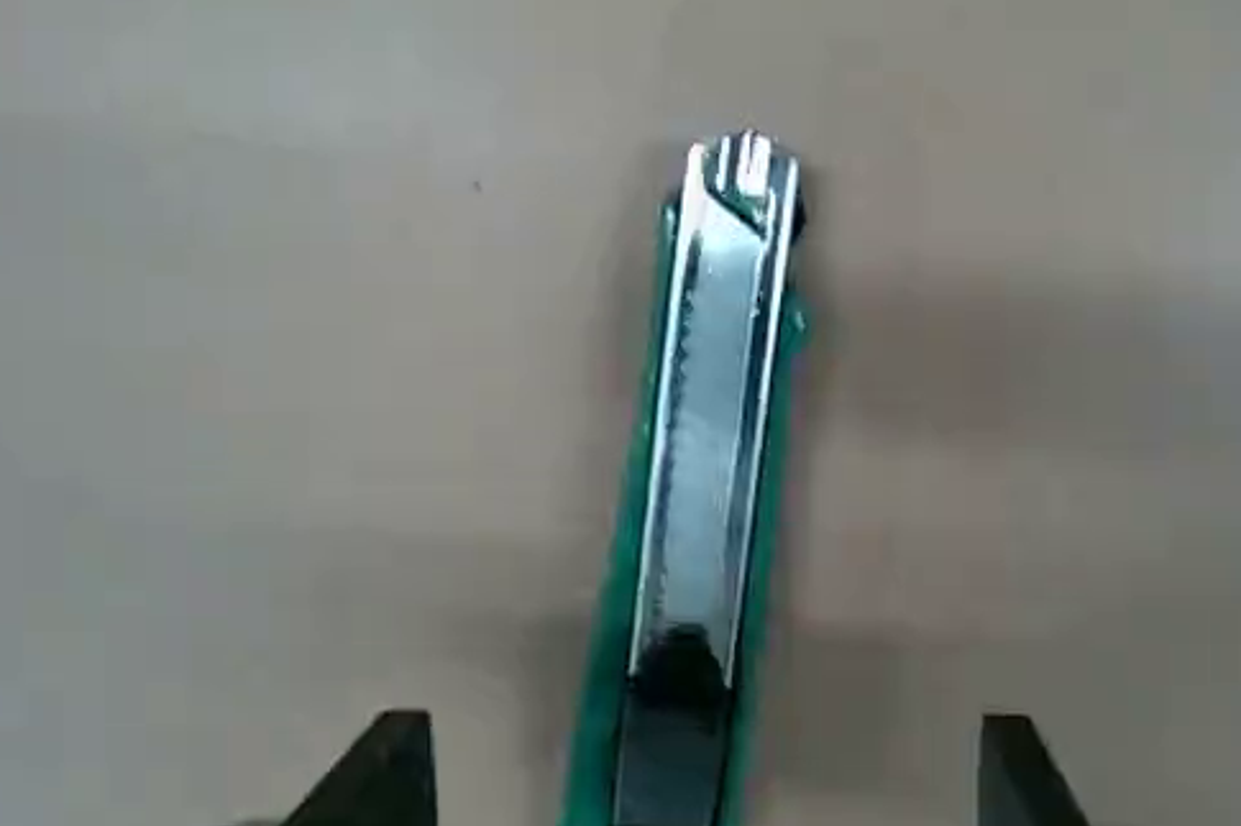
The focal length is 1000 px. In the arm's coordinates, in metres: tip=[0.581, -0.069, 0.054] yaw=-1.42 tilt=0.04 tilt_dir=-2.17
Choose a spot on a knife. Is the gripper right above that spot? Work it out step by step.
Knife: at (689, 551)
Spot straight below the gripper: (719, 642)
Error right in the picture ~ -0.005 m
Error up in the picture ~ 0.018 m
Picture right, in the arm's axes = (cos(yaw), sin(yaw)) = (cos(-1.42), sin(-1.42)) = (0.150, -0.989)
Picture up, in the arm's axes = (-sin(yaw), cos(yaw)) = (0.989, 0.150)
Move = error right * picture right + error up * picture up = -0.005 * (0.150, -0.989) + 0.018 * (0.989, 0.150) = (0.017, 0.008) m
Target = tip + move = (0.581, -0.069) + (0.017, 0.008) = (0.598, -0.061) m
Length of the move = sqrt(0.017**2 + 0.008**2) = 0.019 m
Lined up (within 0.02 m)? 0.019 < 0.02, so yes
